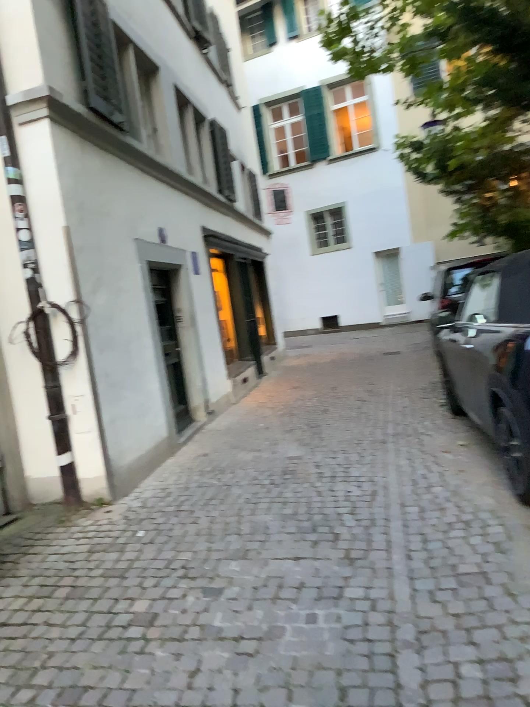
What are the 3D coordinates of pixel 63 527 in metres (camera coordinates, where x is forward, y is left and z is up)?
(3.90, 1.33, -1.20)

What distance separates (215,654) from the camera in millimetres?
2289

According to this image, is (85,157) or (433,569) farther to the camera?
(85,157)

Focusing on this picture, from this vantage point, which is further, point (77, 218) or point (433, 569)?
point (77, 218)

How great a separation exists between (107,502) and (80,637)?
1.83m

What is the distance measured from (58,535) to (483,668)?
8.87ft

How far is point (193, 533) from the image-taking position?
3551 mm

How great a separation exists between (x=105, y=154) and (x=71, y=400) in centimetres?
206

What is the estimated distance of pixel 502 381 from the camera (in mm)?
3248

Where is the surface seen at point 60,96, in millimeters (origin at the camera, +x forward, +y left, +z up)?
(4234, 1459, 1789)

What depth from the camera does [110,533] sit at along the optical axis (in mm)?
3693

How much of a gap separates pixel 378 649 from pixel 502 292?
235cm

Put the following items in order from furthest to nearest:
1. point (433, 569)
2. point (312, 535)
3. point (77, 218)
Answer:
point (77, 218), point (312, 535), point (433, 569)

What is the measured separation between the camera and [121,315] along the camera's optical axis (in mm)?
4848

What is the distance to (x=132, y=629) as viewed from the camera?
254cm

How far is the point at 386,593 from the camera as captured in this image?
8.46 feet

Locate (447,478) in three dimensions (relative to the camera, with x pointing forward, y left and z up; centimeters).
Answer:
(393, -122, -88)

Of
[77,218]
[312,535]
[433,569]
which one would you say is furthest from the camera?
[77,218]

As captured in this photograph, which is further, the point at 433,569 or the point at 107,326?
the point at 107,326

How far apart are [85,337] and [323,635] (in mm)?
2721

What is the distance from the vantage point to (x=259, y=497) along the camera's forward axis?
4.07 metres

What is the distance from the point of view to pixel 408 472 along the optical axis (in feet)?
13.7

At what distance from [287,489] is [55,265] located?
2300mm
